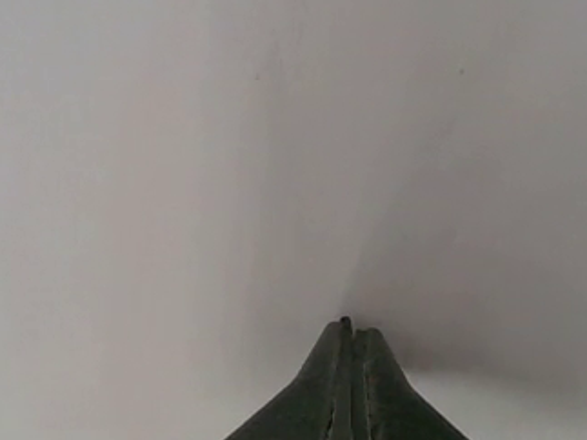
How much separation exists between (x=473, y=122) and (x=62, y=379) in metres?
0.122

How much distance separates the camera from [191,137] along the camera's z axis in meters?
0.152

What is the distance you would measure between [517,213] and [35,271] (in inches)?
4.52

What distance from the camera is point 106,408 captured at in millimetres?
182

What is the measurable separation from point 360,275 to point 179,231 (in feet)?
0.137

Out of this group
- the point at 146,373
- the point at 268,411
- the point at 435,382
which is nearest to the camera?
the point at 268,411

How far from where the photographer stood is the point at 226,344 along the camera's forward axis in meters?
0.163

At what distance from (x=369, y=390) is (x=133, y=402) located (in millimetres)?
92

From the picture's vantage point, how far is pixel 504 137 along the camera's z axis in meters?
0.128

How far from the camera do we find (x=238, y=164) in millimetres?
150

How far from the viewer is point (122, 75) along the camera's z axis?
154 millimetres

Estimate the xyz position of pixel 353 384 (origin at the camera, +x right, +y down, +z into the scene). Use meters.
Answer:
(0.009, 0.025, 0.109)

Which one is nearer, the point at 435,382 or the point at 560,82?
the point at 560,82

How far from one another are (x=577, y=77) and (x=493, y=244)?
3.4 centimetres

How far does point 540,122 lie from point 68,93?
99 mm

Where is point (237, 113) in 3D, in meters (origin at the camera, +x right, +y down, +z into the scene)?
(-0.011, -0.021, 0.147)

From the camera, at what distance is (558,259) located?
0.426 feet

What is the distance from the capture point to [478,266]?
0.446 ft

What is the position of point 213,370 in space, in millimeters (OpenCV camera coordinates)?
(-18, 35, 167)

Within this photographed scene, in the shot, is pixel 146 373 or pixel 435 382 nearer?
pixel 435 382

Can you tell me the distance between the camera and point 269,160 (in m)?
0.147

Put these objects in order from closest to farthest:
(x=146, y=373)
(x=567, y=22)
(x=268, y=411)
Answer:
(x=268, y=411) < (x=567, y=22) < (x=146, y=373)

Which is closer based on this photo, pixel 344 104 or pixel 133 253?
pixel 344 104
